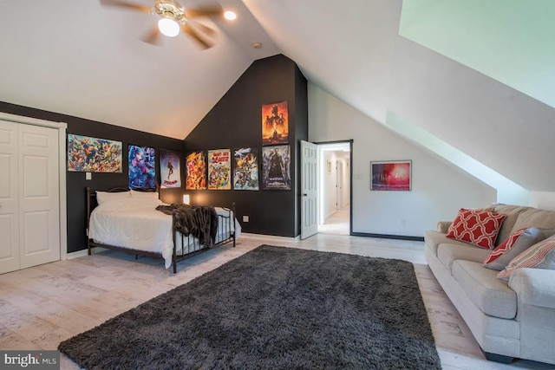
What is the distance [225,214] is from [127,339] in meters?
2.57

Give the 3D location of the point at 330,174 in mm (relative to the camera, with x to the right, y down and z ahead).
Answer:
(1835, -358, 8297)

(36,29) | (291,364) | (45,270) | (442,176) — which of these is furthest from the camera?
(442,176)

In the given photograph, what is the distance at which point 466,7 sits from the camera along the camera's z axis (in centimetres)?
171

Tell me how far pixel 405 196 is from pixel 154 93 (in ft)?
17.4

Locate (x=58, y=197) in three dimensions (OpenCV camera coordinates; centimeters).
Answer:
(-347, 21, 382)

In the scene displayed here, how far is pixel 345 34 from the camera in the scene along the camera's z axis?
2461 mm

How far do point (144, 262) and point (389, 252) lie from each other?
4.00 metres

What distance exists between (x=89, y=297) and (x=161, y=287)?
2.28 feet

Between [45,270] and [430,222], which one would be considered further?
[430,222]

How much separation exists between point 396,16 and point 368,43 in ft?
2.00

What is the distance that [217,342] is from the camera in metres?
1.82

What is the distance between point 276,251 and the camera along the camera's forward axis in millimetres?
4145

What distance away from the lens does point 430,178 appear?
4758mm

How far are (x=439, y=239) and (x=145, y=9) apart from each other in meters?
4.55

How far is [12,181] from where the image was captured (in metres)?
3.35

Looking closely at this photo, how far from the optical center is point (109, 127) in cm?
451

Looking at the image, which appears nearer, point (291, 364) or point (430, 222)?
point (291, 364)

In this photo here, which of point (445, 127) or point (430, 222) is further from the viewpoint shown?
point (430, 222)

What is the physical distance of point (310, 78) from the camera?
17.4ft

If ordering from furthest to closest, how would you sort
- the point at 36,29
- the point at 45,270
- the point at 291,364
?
the point at 45,270 → the point at 36,29 → the point at 291,364

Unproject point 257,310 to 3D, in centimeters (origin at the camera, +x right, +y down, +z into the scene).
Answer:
(-19, 118, 227)

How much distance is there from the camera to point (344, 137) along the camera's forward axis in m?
5.36
